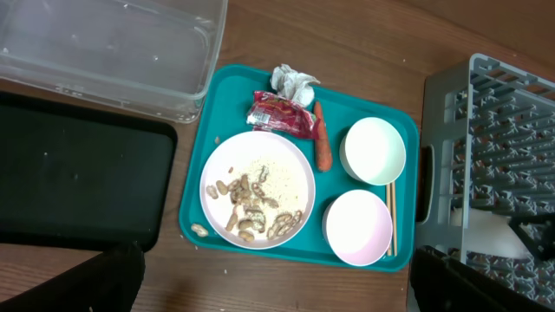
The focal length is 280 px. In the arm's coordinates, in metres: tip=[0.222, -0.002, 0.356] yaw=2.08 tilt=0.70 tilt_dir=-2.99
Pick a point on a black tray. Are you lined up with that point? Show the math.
Black tray: pixel (88, 157)
Where the gripper would land if lowered straight down: (212, 221)
Gap right in the picture ≈ -0.183 m
Gap up in the picture ≈ 0.089 m
Picture right, in the arm's axes = (cos(yaw), sin(yaw)) = (cos(2.08), sin(2.08)) = (-0.487, 0.873)
Picture up, in the arm's axes = (-sin(yaw), cos(yaw)) = (-0.873, -0.487)
Move = gap right · picture right + gap up · picture up = -0.183 · (-0.487, 0.873) + 0.089 · (-0.873, -0.487) = (0.011, -0.203) m
New position = tip + move = (0.222, -0.002) + (0.011, -0.203) = (0.233, -0.205) m
Distance to move = √(0.011² + (-0.203)²) = 0.203 m
Lined up (within 0.02 m)? 0.203 ≥ 0.02, so no
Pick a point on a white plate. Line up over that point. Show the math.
White plate: pixel (253, 144)
Where the gripper would land if lowered straight down: (212, 221)
Gap right in the picture ≈ 0.059 m
Gap up in the picture ≈ 0.123 m
Picture right, in the arm's axes = (cos(yaw), sin(yaw)) = (cos(2.08), sin(2.08)) = (-0.487, 0.873)
Picture up, in the arm's axes = (-sin(yaw), cos(yaw)) = (-0.873, -0.487)
Move = gap right · picture right + gap up · picture up = 0.059 · (-0.487, 0.873) + 0.123 · (-0.873, -0.487) = (-0.136, -0.008) m
New position = tip + move = (0.222, -0.002) + (-0.136, -0.008) = (0.086, -0.010) m
Distance to move = √((-0.136)² + (-0.008)²) = 0.136 m
Lined up before moving (within 0.02 m)? 0.136 ≥ 0.02, so no
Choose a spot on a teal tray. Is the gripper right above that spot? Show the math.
Teal tray: pixel (238, 81)
Where the gripper would land if lowered straight down: (212, 221)
Gap right in the picture ≈ 0.031 m
Gap up in the picture ≈ 0.237 m
Picture right, in the arm's axes = (cos(yaw), sin(yaw)) = (cos(2.08), sin(2.08)) = (-0.487, 0.873)
Picture up, in the arm's axes = (-sin(yaw), cos(yaw)) = (-0.873, -0.487)
Move = gap right · picture right + gap up · picture up = 0.031 · (-0.487, 0.873) + 0.237 · (-0.873, -0.487) = (-0.222, -0.088) m
New position = tip + move = (0.222, -0.002) + (-0.222, -0.088) = (0.000, -0.090) m
Distance to move = √((-0.222)² + (-0.088)²) = 0.239 m
Lined up (within 0.02 m)? 0.239 ≥ 0.02, so no
